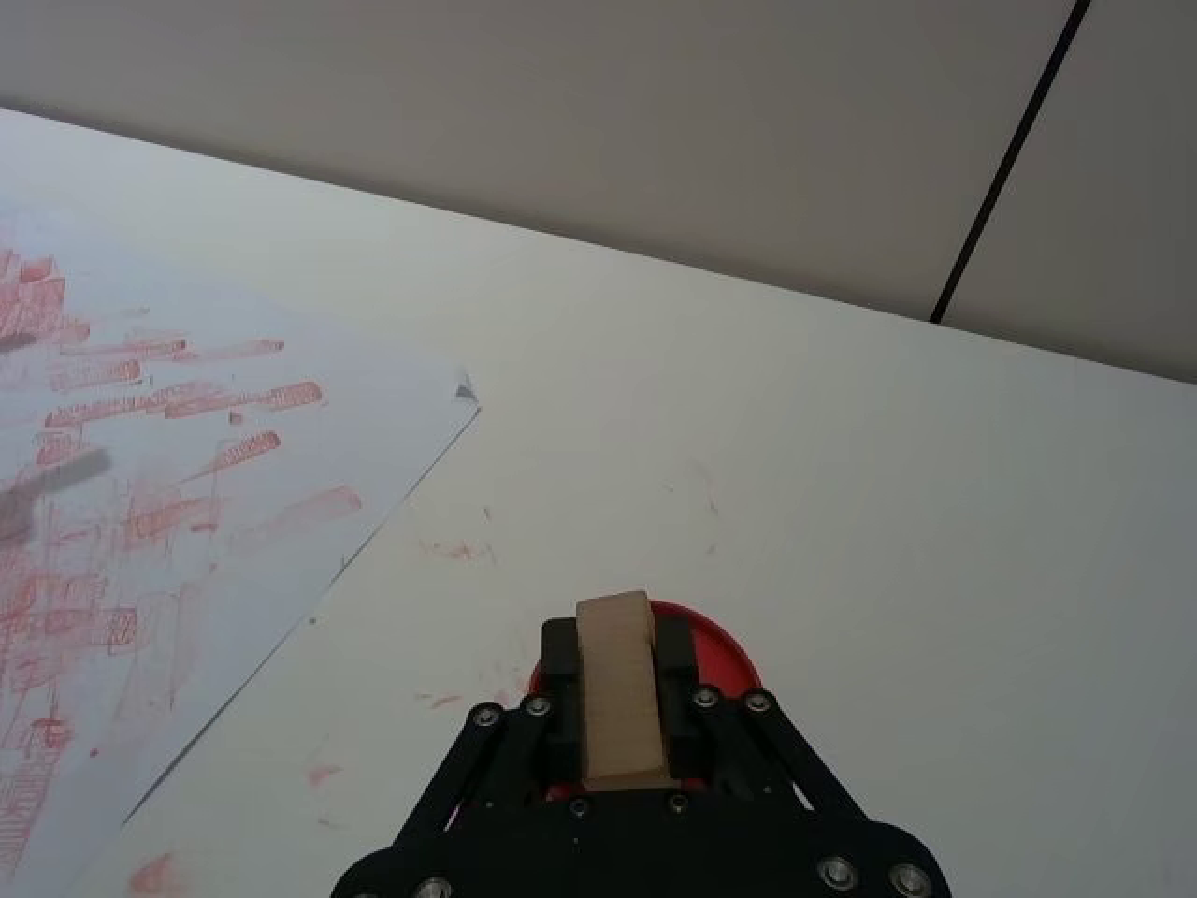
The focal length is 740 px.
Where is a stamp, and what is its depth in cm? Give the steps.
Pixel: (616, 698)
Opposite edges: (582, 693), (655, 689)
Size in pixels = √((655 − 582)² + (693 − 689)²) = 73 px
True size ≈ 1.5 cm
Distance from the camera = focal length × true size ÷ size in pixels = 740 × 1.5 ÷ 73 = 15.2 cm
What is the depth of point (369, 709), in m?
0.20
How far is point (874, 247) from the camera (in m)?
0.32
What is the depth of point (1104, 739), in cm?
20.6
